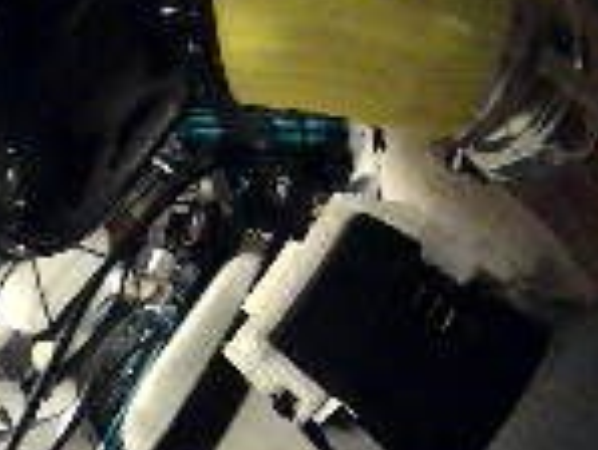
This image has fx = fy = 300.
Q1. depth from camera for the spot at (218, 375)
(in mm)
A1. 149 millimetres

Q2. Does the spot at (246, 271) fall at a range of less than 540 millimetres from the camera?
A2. Yes

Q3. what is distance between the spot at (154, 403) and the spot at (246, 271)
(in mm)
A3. 114 millimetres

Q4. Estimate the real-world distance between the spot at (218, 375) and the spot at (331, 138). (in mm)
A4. 377 millimetres

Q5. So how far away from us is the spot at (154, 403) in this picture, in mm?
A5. 153 millimetres

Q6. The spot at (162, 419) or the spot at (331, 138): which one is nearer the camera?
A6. The spot at (162, 419)

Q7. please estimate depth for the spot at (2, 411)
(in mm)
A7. 174 millimetres

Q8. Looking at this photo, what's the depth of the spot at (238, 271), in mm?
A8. 220 millimetres

